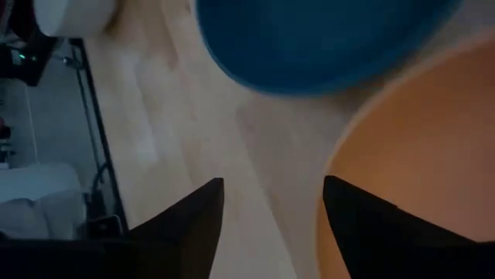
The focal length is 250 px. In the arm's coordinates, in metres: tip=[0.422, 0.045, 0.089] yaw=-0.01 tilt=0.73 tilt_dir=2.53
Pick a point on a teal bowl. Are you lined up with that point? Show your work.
Teal bowl: at (325, 39)
Spot straight below the gripper: (339, 170)
Gap right in the picture ~ -0.007 m
Gap up in the picture ~ 0.097 m
Picture right, in the arm's axes = (cos(yaw), sin(yaw)) = (cos(-0.01), sin(-0.01)) = (1.000, -0.010)
Picture up, in the arm's axes = (-sin(yaw), cos(yaw)) = (0.010, 1.000)
Move = gap right * picture right + gap up * picture up = -0.007 * (1.000, -0.010) + 0.097 * (0.010, 1.000) = (-0.006, 0.097) m
Goal = tip + move = (0.422, 0.045) + (-0.006, 0.097) = (0.416, 0.142) m
Length of the move = sqrt((-0.006)**2 + 0.097**2) = 0.097 m
Lined up (within 0.02 m)? 0.097 >= 0.02, so no
